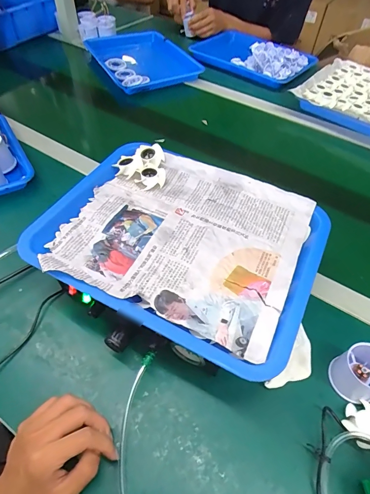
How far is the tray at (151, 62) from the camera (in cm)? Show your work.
Endpoints: (83, 41), (204, 69)
Real span: about 35.9 cm
Apparent span = sqrt((204 - 83)^2 + (69 - 41)^2) = 124 px
Focal length: about 310 px
Distance from the camera = focal length * real span / apparent span = 310 * 35.9 / 124 = 89.8 cm
